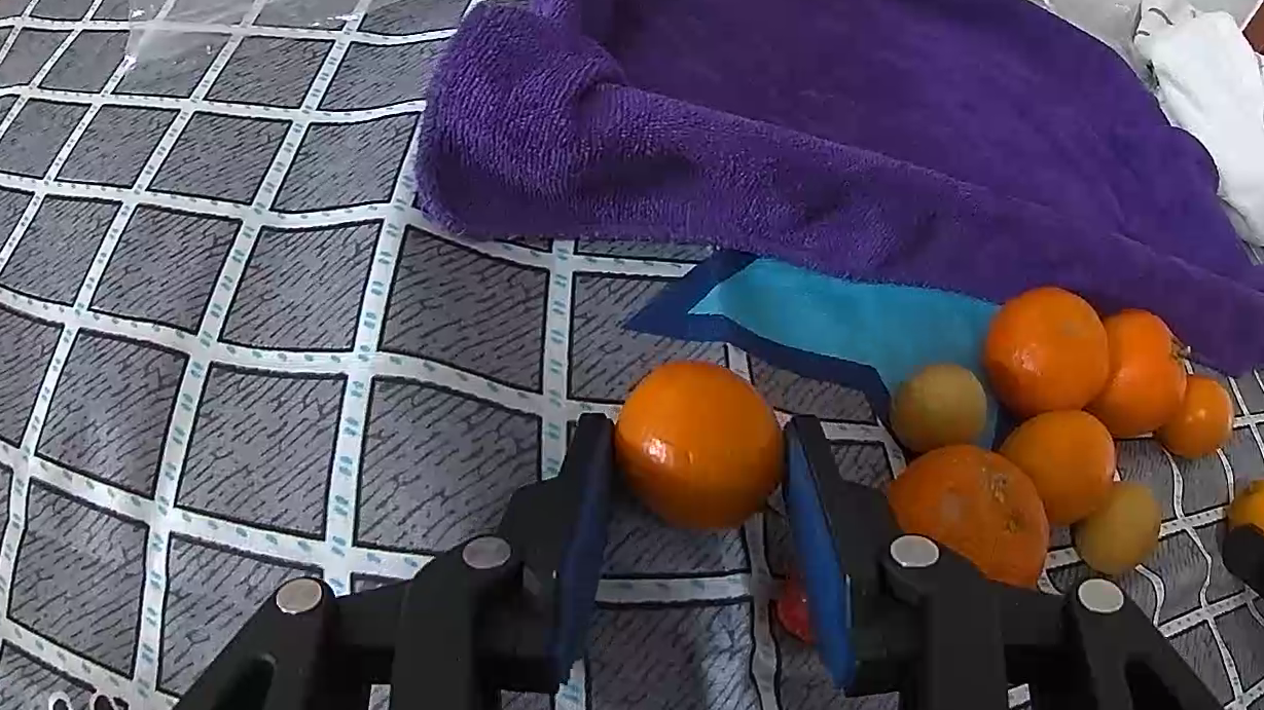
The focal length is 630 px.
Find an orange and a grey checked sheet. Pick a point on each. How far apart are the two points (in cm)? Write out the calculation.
Orange: at (698, 442), depth ≈ 10.4 cm
Grey checked sheet: at (192, 339), depth ≈ 10.7 cm
Offset in the image plane ≈ 11.3 cm
Depth offset = 10.7 − 10.4 = 0.3 cm
Distance = √(offset in the image plane² + depth offset²) = √(11.3² + 0.3²) = 11.3 cm
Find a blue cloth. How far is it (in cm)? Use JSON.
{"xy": [832, 314], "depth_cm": 16.8}
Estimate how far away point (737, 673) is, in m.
0.103
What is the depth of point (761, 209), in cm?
15.7
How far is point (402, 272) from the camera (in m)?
0.129
